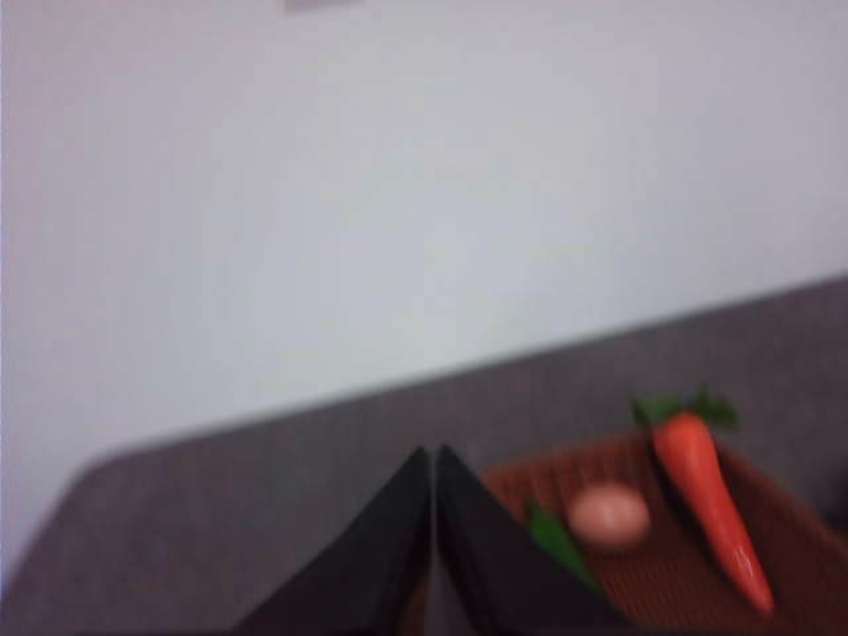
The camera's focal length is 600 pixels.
Query: If the camera turned toward the carrot and badly overshot, from which edge of the view would the carrot leave, right or left?
[A] left
[B] right
Result: A
Query: If this photo were flipped vertically, which side would the carrot be on, left or right?
[A] right
[B] left
Result: A
